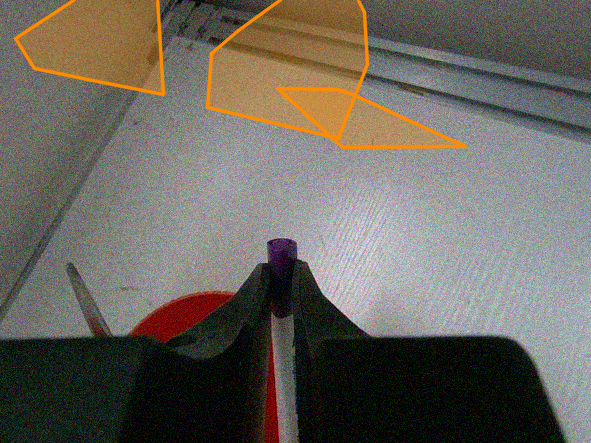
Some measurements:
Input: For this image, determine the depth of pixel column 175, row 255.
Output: 33.4 cm
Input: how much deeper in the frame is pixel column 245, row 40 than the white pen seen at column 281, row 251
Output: 26.9 cm
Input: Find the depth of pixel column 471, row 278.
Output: 25.8 cm
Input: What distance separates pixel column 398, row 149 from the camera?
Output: 30.0 cm
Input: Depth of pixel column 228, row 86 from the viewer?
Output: 37.2 cm
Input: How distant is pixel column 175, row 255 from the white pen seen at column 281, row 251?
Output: 22.6 cm
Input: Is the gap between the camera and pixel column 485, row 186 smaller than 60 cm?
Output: yes
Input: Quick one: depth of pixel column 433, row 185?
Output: 28.4 cm
